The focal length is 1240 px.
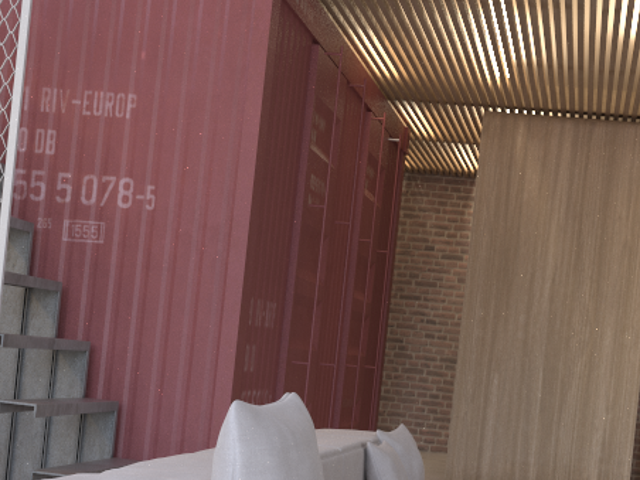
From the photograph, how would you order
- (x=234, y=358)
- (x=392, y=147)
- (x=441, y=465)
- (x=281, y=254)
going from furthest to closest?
(x=441, y=465)
(x=392, y=147)
(x=281, y=254)
(x=234, y=358)

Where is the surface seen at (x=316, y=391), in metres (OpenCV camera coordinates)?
(-0.03, 1.06, 8.62)

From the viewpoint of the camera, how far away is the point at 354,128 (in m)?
9.14

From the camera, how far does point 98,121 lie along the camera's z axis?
6799mm

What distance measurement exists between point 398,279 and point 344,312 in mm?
4887

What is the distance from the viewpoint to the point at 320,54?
773cm

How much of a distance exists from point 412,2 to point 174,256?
2.25 metres

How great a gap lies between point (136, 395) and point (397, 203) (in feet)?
16.5

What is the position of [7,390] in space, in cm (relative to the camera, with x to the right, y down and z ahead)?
(-164, 80, 662)

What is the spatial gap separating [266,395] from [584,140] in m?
4.04

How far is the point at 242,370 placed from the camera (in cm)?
673

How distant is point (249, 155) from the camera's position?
658 cm

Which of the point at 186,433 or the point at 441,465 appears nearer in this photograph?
the point at 186,433

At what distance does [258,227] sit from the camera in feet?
22.3

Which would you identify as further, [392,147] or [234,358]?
[392,147]

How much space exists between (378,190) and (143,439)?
420 centimetres

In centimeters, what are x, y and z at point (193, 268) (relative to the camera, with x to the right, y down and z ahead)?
(-66, 15, 661)

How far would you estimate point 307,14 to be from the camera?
7.41 meters

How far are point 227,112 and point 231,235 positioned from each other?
648 millimetres

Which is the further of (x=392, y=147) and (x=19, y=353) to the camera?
(x=392, y=147)

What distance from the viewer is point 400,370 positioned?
46.2 ft

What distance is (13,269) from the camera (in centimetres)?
669

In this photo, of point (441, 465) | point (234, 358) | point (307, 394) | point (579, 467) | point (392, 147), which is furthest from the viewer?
point (441, 465)
